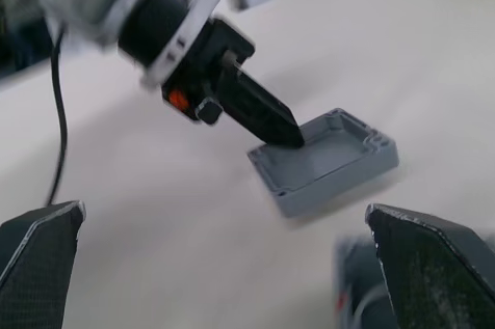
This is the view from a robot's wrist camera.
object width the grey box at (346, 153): 76 mm.
